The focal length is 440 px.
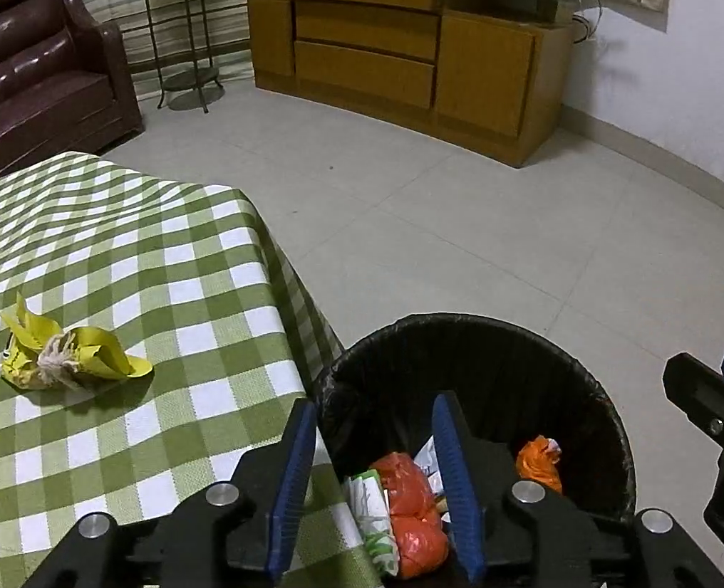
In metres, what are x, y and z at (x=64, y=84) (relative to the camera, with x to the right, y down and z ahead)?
(-1.124, -0.796, 1.230)

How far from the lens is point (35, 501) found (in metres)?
0.103

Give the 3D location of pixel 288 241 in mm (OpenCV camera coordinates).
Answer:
(-170, -121, 1001)

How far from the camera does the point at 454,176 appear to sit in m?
1.192

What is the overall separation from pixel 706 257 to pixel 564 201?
18.94 inches

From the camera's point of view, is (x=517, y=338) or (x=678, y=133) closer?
(x=517, y=338)

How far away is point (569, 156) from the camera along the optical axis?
131.7 centimetres

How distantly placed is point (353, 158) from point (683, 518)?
1218mm

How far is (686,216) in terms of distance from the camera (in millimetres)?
1123

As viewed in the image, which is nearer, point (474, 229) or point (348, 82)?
point (474, 229)

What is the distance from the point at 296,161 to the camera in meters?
1.255

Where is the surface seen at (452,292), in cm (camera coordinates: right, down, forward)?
(18.6, -0.2, 88.7)

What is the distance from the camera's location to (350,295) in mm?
882

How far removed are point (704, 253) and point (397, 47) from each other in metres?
1.121

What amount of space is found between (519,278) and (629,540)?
2.981 ft

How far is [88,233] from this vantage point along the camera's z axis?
21.0 cm

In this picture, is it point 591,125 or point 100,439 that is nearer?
point 100,439

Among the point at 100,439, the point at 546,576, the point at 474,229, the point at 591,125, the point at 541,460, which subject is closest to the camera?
the point at 546,576

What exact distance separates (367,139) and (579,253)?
0.747 m

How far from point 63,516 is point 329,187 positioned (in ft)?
3.643

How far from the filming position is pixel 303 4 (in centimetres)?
129.2

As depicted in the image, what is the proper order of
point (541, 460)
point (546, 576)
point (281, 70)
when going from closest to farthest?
1. point (546, 576)
2. point (541, 460)
3. point (281, 70)

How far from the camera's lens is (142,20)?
4.577ft
